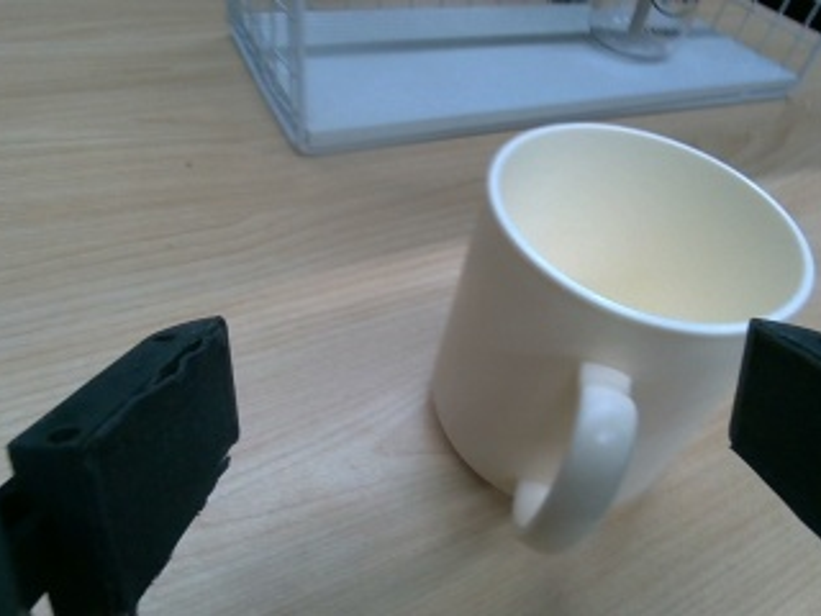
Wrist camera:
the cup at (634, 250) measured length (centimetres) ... 12
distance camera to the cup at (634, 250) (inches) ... 7
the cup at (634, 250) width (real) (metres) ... 0.07
